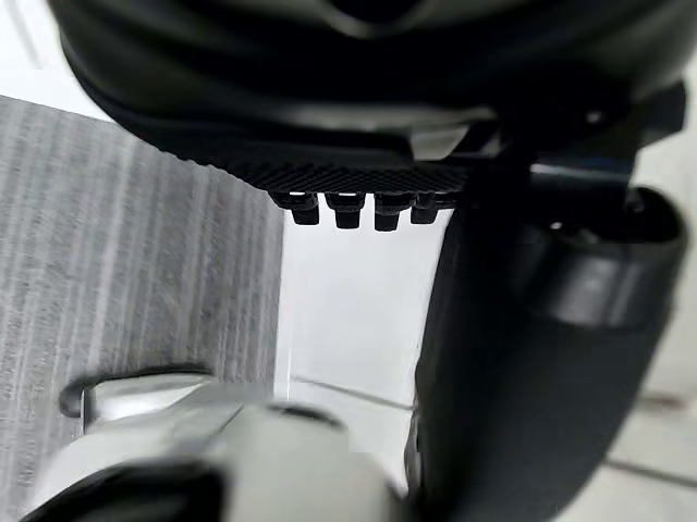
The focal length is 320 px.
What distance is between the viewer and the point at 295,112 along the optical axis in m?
0.052

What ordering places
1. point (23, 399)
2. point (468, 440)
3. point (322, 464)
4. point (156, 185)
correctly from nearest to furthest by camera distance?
point (468, 440) → point (322, 464) → point (23, 399) → point (156, 185)

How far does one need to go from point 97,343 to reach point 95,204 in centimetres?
22.8

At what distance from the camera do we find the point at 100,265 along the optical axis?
0.537 m

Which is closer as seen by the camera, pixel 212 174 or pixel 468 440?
pixel 468 440

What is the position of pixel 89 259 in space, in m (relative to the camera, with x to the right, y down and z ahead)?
(-0.442, -0.028, 0.531)

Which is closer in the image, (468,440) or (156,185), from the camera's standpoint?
(468,440)

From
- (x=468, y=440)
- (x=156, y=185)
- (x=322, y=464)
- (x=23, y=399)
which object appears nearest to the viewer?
(x=468, y=440)

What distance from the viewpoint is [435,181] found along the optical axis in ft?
0.214

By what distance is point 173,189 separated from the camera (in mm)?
604

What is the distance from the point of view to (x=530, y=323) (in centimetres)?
4.1

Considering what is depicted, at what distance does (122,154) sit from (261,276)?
0.316 metres

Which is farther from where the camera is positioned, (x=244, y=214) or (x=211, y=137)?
(x=244, y=214)

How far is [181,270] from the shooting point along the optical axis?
1.942 ft

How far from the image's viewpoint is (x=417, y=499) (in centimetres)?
6.6

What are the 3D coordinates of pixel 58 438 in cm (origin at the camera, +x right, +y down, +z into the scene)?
(-45.6, 24.4, 48.4)

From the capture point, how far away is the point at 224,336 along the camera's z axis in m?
0.611

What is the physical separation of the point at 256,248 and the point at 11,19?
44.3cm

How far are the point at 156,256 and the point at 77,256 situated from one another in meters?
0.107

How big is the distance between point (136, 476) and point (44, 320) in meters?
0.549

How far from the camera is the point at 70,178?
53.4cm

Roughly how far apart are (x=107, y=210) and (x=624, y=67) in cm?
69.4

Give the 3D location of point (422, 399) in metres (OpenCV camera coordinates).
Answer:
(0.011, 0.023, 0.061)
